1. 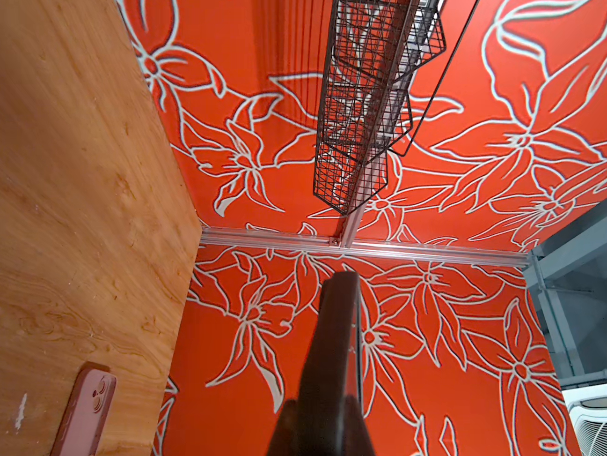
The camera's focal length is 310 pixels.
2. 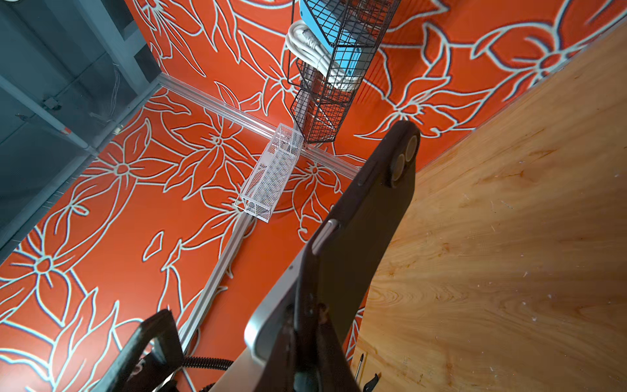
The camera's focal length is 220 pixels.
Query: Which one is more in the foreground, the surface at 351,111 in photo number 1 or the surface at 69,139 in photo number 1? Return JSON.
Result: {"answer": "surface at 69,139 in photo number 1"}
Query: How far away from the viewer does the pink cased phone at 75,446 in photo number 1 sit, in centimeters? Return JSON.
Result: {"answer_cm": 36.4}
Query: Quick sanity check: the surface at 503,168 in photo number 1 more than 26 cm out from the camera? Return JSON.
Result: {"answer": true}
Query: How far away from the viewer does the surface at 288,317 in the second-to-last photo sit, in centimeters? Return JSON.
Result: {"answer_cm": 80.9}
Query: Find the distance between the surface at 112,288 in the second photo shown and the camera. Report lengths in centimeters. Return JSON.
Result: {"answer_cm": 58.8}
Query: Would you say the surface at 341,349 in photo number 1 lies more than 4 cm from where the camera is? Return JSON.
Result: {"answer": true}
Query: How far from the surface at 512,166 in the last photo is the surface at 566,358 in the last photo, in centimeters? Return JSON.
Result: {"answer_cm": 24.2}
